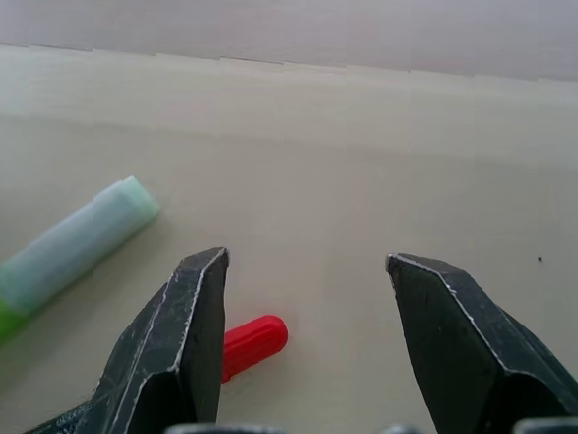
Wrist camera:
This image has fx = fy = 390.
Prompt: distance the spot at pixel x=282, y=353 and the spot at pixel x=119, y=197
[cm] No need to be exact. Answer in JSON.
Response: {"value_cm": 8}

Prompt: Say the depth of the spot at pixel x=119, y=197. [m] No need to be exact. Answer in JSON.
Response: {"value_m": 0.15}

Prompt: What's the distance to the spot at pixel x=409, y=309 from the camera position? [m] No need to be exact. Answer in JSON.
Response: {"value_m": 0.09}

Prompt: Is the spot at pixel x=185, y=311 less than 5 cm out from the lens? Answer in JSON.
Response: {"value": false}

